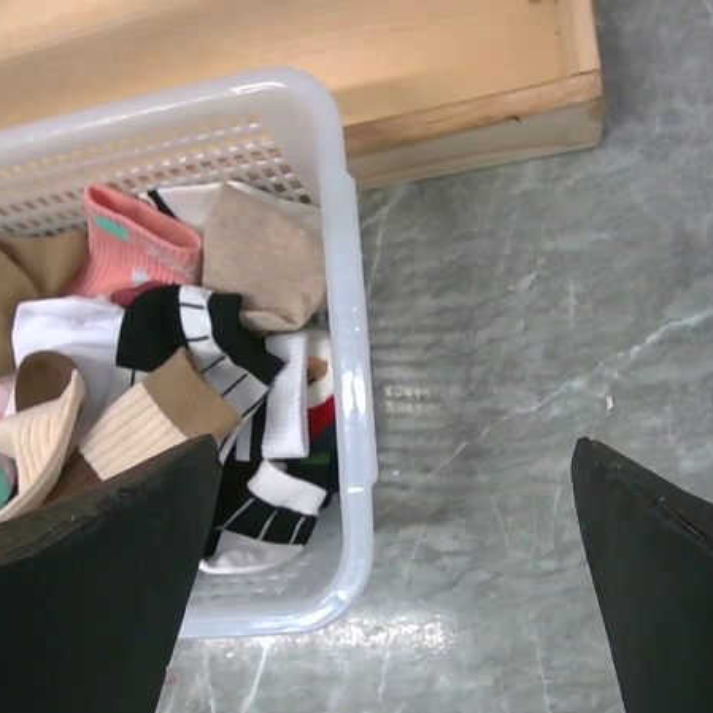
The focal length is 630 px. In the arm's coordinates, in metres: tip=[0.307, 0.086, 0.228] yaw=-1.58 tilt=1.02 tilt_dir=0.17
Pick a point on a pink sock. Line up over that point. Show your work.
Pink sock: at (138, 245)
Where the gripper would land: (511, 456)
Gap right in the picture: about -0.211 m
Gap up in the picture: about 0.123 m
Picture right, in the arm's axes = (cos(yaw), sin(yaw)) = (cos(-1.58), sin(-1.58)) = (-0.009, -1.000)
Picture up, in the arm's axes = (-sin(yaw), cos(yaw)) = (1.000, -0.009)
Move = gap right * picture right + gap up * picture up = -0.211 * (-0.009, -1.000) + 0.123 * (1.000, -0.009) = (0.125, 0.210) m
Target = tip + move = (0.307, 0.086) + (0.125, 0.210) = (0.432, 0.296) m
Length of the move = sqrt(0.125^2 + 0.210^2) = 0.244 m
Already lined up (within 0.02 m)? 0.244 >= 0.02, so no
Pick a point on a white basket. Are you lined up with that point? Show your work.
White basket: at (262, 127)
Where the gripper would land: (511, 456)
Gap right in the picture: about -0.114 m
Gap up in the picture: about 0.168 m
Picture right, in the arm's axes = (cos(yaw), sin(yaw)) = (cos(-1.58), sin(-1.58)) = (-0.009, -1.000)
Picture up, in the arm's axes = (-sin(yaw), cos(yaw)) = (1.000, -0.009)
Move = gap right * picture right + gap up * picture up = -0.114 * (-0.009, -1.000) + 0.168 * (1.000, -0.009) = (0.169, 0.112) m
Target = tip + move = (0.307, 0.086) + (0.169, 0.112) = (0.476, 0.198) m
Length of the move = sqrt(0.169^2 + 0.112^2) = 0.203 m
Lined up (within 0.02 m)? 0.203 >= 0.02, so no
